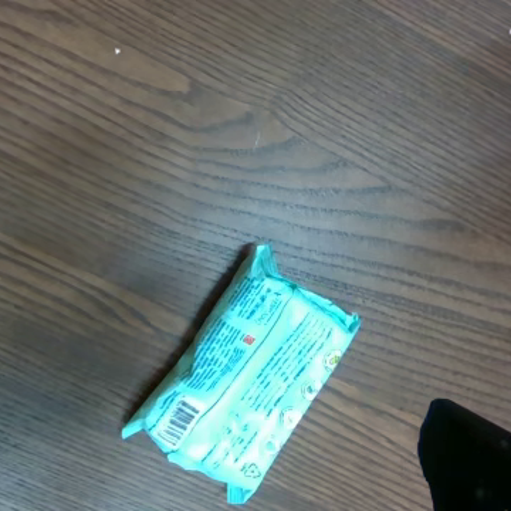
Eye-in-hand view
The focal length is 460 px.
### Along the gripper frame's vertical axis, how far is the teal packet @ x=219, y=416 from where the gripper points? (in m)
0.113 down

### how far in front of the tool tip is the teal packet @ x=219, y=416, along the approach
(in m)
0.113

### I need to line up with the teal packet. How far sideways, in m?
0.012 right

